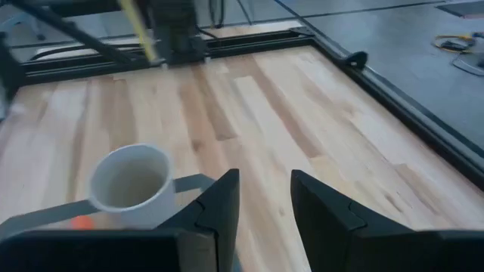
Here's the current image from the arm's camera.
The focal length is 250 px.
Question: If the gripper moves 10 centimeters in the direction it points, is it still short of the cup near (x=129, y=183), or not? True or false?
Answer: true

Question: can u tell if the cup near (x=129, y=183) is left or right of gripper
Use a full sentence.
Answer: In this image, the cup near (x=129, y=183) sits on the gripper's left.

